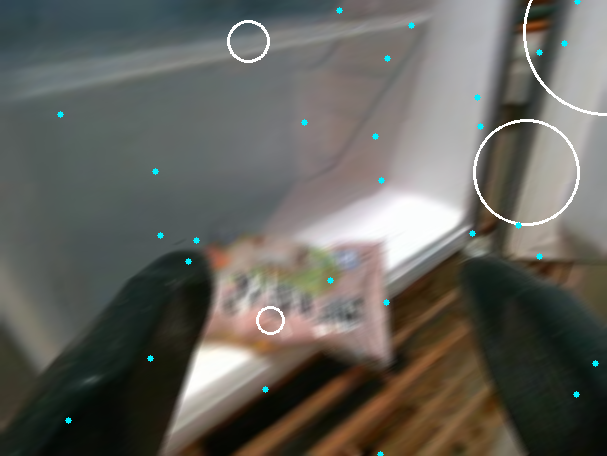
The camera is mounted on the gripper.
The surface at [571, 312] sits 6.6 centimeters from the camera.
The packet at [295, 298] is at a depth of 26.4 centimeters.
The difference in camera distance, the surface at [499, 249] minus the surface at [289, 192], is -7.4 centimeters.
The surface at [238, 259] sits 29.3 centimeters from the camera.
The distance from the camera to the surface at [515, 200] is 34.3 centimeters.
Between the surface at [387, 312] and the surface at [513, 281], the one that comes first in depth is the surface at [513, 281].
